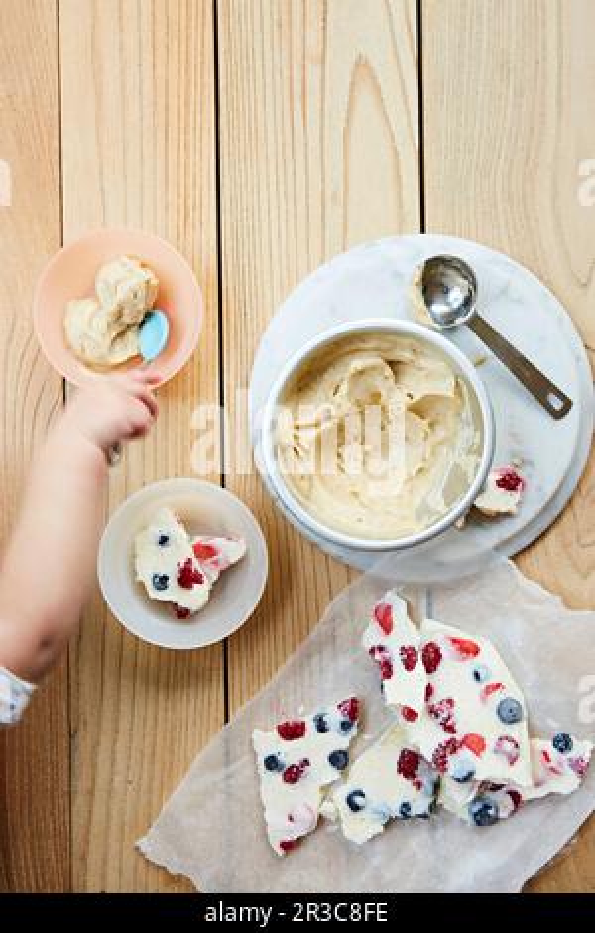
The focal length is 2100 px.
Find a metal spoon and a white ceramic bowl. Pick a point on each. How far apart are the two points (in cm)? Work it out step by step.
Metal spoon: pixel (461, 308), depth ≈ 136.9 cm
White ceramic bowl: pixel (459, 370), depth ≈ 133.1 cm
Difference in the image plane ≈ 4.2 cm
Depth difference = 136.9 - 133.1 = 3.8 cm
Distance = √(difference in the image plane² + depth difference²) = √(4.2² + 3.8²) = 5.7 cm
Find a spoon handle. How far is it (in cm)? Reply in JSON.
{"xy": [522, 370], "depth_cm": 136.6}
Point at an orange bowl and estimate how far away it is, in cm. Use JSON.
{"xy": [82, 284], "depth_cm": 139.5}
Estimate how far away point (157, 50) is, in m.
1.413
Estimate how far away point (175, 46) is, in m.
1.413
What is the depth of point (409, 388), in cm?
136.2
